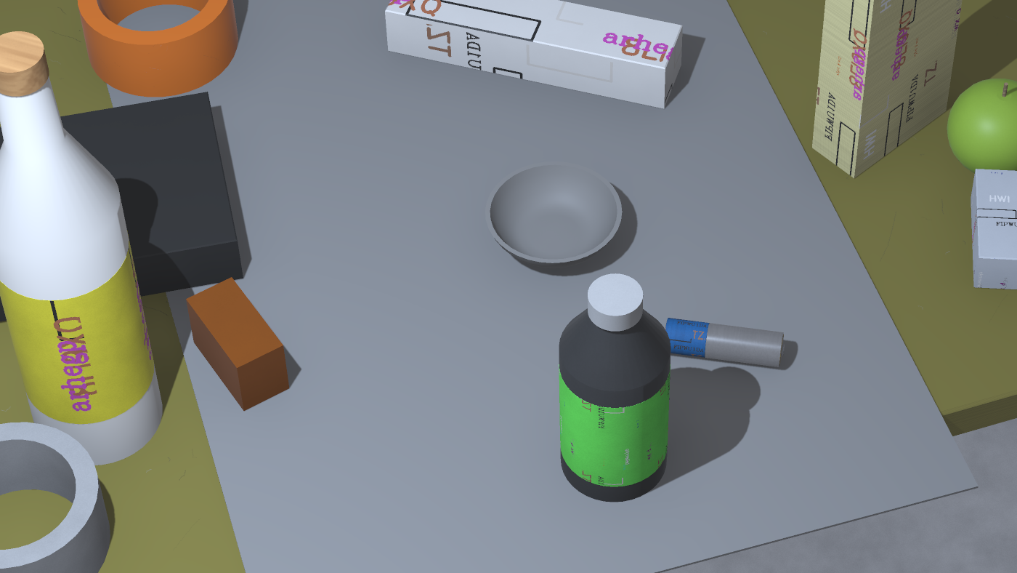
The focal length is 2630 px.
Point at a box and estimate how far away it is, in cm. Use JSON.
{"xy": [544, 43], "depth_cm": 170.8}
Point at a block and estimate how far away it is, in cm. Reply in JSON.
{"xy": [237, 343], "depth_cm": 154.6}
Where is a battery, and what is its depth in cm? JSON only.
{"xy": [725, 342], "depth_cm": 156.7}
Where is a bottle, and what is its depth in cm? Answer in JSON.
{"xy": [69, 272], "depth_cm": 141.5}
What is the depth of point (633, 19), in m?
1.720
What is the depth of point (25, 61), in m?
1.335
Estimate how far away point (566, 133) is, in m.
1.707
